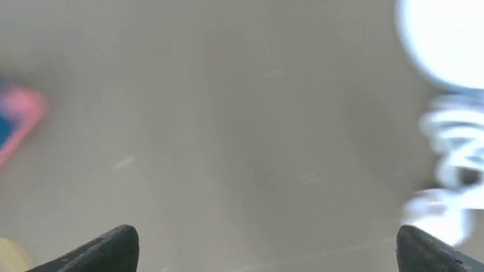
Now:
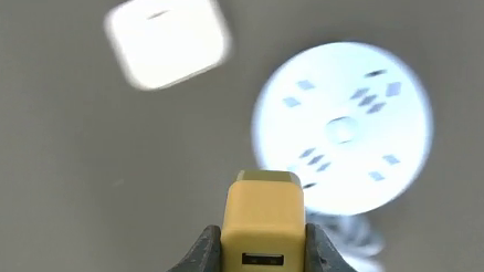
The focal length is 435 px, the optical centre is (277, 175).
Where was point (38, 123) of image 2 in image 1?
[217, 18]
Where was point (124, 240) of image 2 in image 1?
[272, 124]
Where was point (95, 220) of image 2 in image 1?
[251, 105]
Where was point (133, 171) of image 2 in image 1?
[289, 60]
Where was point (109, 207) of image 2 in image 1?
[264, 93]
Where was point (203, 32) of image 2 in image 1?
out of view
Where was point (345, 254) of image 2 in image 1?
out of view
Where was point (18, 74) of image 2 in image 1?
out of view
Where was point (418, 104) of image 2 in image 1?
out of view
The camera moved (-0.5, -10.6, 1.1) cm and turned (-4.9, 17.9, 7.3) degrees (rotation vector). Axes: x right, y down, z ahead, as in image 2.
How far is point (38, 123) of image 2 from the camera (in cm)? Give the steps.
Match in image 1: (217, 18)
Lens distortion: small
Corrected for the turn = (217, 18) rotated by (4.9, -17.9, -7.3) degrees = (36, -26)
Parallax in y = -26 - 123 = -149 px
Pixels from centre = -26 - 175 = -201 px
Depth = (focal length * move down - pixels from centre * move ahead) / parallax = (435 * (-10.6) - (-201) * 1.1) / (-149) = (-4611 - (-221.1)) / (-149) = -4389.9 / (-149) = 29.5 cm
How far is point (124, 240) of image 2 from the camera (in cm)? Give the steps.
Match in image 1: (272, 124)
Lens distortion: small
Corrected for the turn = (272, 124) rotated by (4.9, -17.9, -7.3) degrees = (121, 92)
Parallax in y = 92 - 240 = -148 px
Pixels from centre = 92 - 175 = -83 px
Depth = (focal length * move down - pixels from centre * move ahead) / parallax = (435 * (-10.6) - (-83) * 1.1) / (-148) = (-4611 - (-91.3)) / (-148) = -4519.7 / (-148) = 30.5 cm
